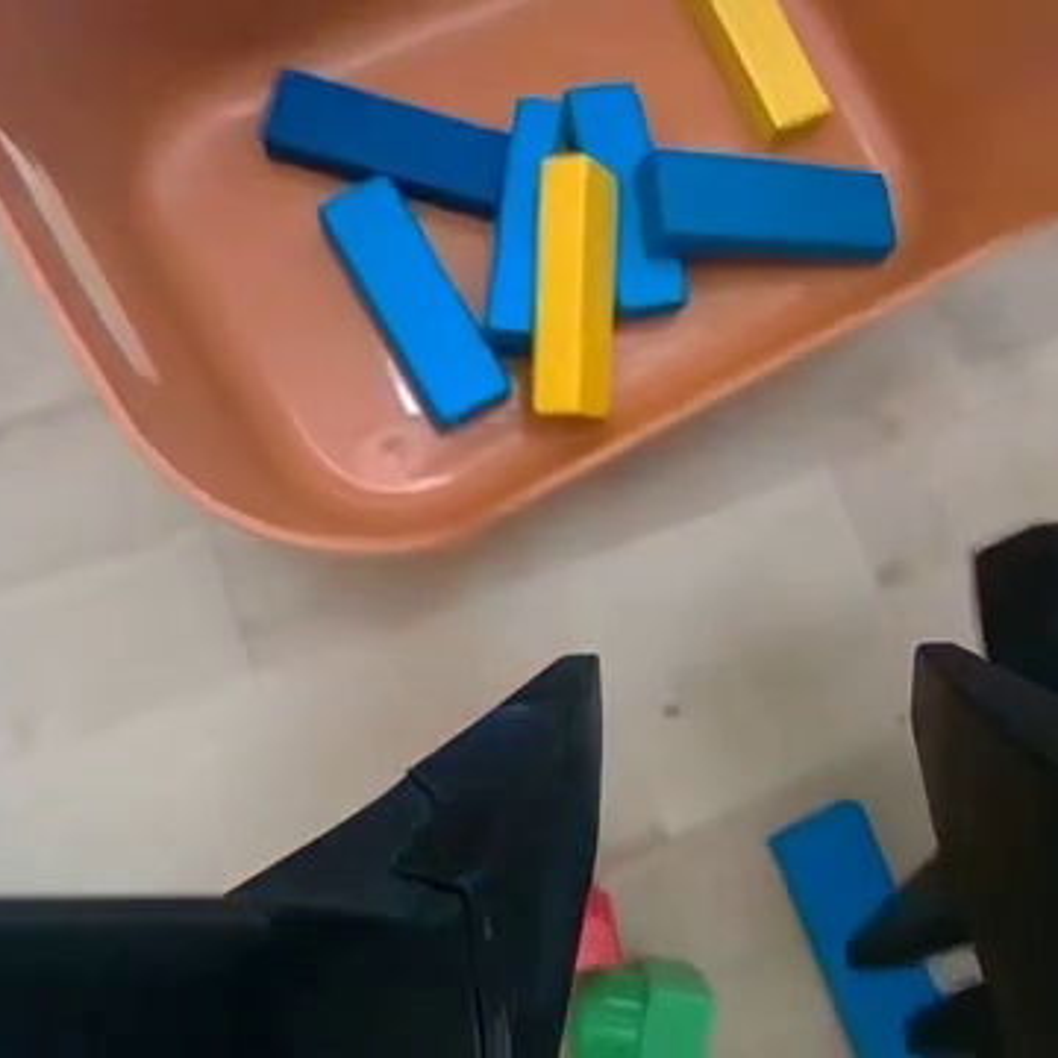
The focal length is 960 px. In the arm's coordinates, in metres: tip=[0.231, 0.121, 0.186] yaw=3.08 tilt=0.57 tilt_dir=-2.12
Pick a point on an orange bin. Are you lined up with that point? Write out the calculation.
Orange bin: at (295, 442)
Where the gripper would land: (510, 689)
Offset right in the picture ≈ -0.066 m
Offset up in the picture ≈ 0.072 m
Picture right, in the arm's axes = (cos(yaw), sin(yaw)) = (cos(3.08), sin(3.08)) = (-0.998, 0.062)
Picture up, in the arm's axes = (-sin(yaw), cos(yaw)) = (-0.062, -0.998)
Move = offset right × picture right + offset up × picture up = -0.066 × (-0.998, 0.062) + 0.072 × (-0.062, -0.998) = (0.061, -0.076) m
Goal = tip + move = (0.231, 0.121) + (0.061, -0.076) = (0.292, 0.045) m
Distance to move = √(0.061² + (-0.076)²) = 0.097 m
Lined up (within 0.02 m)? 0.097 ≥ 0.02, so no
